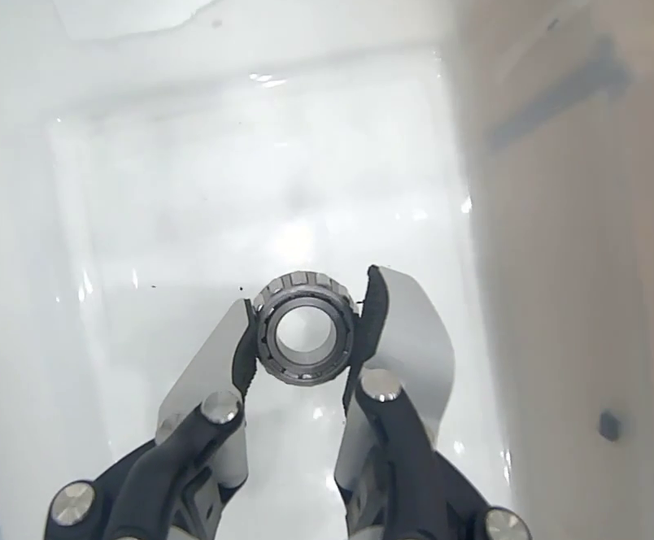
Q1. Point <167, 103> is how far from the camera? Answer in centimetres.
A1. Approximately 15.7cm

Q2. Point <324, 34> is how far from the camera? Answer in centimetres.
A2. Approximately 15.2cm

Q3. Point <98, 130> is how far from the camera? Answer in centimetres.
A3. Approximately 15.3cm

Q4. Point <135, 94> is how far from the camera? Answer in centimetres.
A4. Approximately 15.5cm

